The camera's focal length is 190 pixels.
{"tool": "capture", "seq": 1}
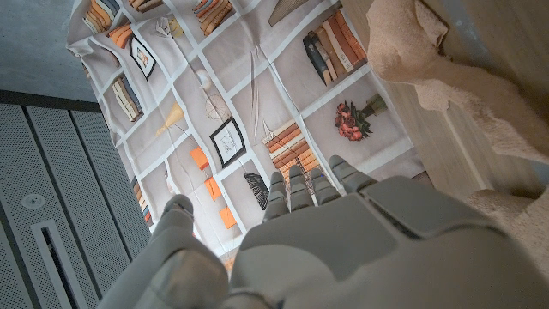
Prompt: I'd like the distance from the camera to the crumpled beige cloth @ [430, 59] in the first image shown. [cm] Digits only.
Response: 21

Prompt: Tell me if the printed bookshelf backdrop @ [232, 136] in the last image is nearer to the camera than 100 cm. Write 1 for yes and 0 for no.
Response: 1

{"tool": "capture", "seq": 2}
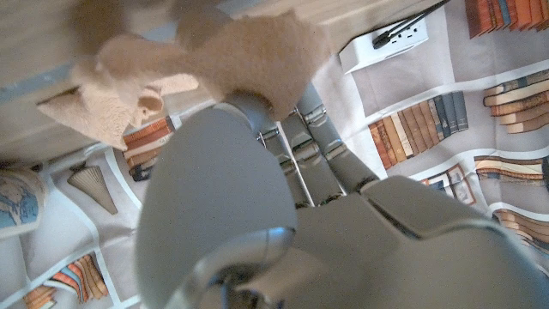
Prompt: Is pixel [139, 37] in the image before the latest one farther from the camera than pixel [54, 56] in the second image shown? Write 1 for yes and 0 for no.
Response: 1

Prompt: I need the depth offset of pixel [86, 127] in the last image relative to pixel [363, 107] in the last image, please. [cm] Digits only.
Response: -22

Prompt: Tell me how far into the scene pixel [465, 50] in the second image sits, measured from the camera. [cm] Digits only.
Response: 39

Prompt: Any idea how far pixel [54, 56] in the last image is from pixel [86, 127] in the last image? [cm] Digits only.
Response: 8

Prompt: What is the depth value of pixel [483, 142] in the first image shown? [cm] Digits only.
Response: 22

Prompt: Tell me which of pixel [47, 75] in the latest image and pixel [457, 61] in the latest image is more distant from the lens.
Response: pixel [457, 61] in the latest image

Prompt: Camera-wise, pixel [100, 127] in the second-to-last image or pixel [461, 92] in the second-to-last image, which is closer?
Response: pixel [461, 92] in the second-to-last image

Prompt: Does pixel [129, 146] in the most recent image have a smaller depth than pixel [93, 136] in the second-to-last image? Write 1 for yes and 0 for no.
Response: 1

